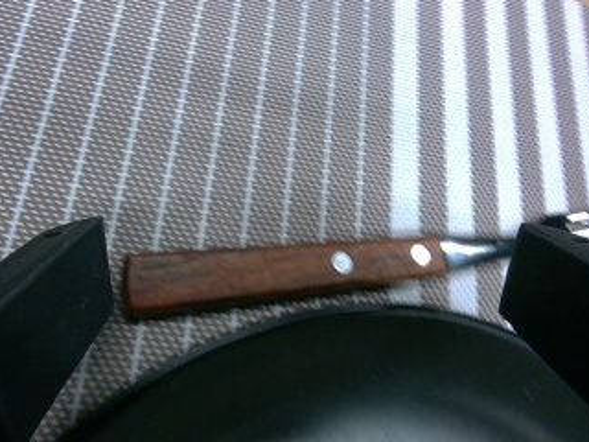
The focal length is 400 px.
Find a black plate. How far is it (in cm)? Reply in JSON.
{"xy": [376, 372], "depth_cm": 10.6}
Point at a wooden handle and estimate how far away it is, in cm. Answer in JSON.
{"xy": [177, 280], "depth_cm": 10.6}
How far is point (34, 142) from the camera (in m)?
0.114
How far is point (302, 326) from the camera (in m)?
0.101
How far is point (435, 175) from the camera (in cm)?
14.5
